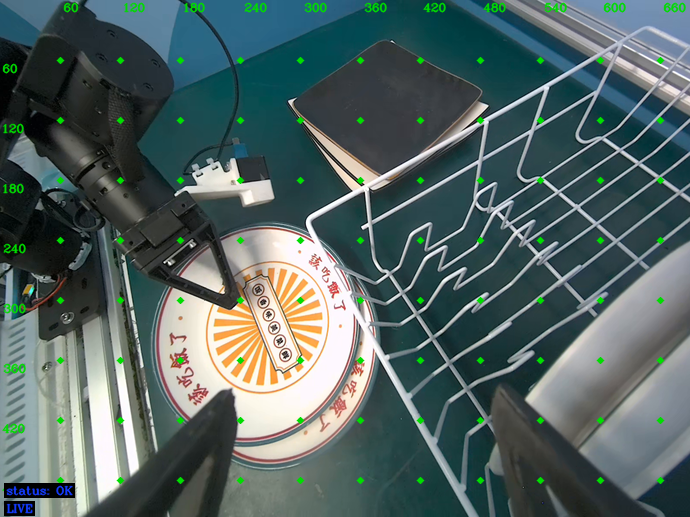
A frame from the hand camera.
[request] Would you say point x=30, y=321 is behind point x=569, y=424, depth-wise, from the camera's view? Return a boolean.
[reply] True
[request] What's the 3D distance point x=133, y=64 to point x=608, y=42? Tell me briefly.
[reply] Approximately 52.9 cm.
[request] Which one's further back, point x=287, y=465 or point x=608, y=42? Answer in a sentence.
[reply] That would be point x=608, y=42.
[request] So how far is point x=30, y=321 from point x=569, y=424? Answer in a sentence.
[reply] It's about 54.3 cm.
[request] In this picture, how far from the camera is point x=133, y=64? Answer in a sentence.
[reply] That's 20.6 cm.
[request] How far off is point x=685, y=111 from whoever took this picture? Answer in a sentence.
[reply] Point x=685, y=111 sits about 30.5 cm away.
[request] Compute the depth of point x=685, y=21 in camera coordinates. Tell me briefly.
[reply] About 31.0 cm.
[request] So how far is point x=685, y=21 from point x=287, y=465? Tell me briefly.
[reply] Approximately 63.2 cm.
